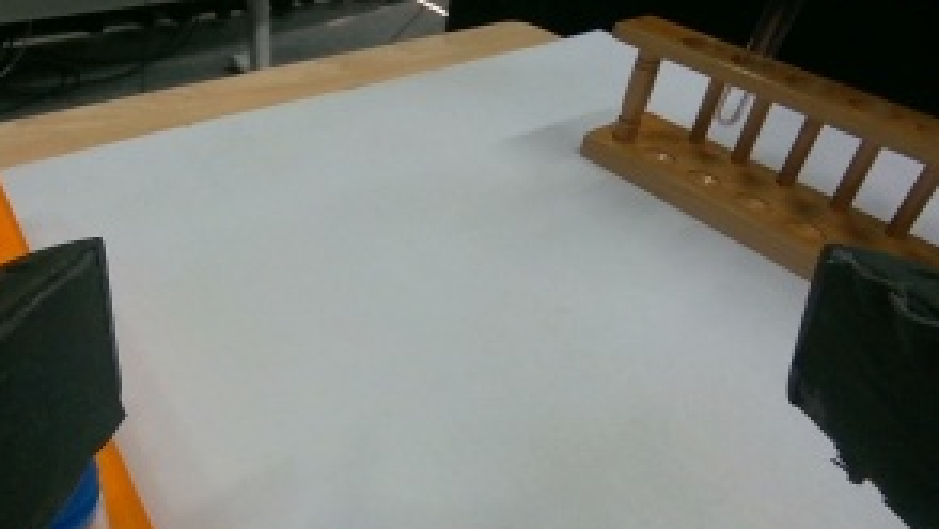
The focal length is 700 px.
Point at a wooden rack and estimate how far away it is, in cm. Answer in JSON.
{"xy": [754, 200], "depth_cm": 38.9}
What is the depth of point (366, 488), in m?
0.237
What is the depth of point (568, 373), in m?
0.289
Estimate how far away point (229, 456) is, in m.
0.243
